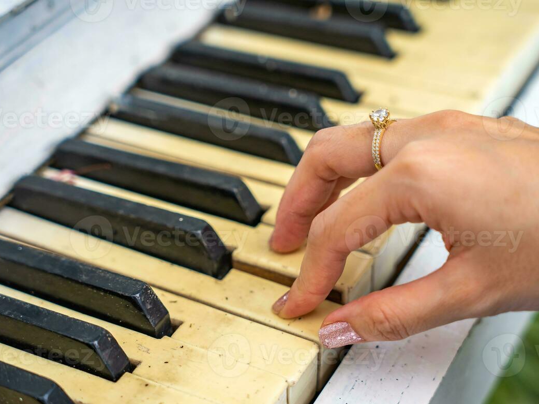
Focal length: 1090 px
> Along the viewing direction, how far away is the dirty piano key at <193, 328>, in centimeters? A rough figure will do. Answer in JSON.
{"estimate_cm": 38}
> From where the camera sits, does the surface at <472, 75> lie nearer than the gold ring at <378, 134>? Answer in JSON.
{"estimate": false}
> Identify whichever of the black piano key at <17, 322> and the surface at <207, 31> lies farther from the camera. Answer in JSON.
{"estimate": "surface at <207, 31>"}
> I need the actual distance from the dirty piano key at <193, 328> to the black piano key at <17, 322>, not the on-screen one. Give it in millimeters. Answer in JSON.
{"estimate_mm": 60}
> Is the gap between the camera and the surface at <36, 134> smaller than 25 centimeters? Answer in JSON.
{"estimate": false}
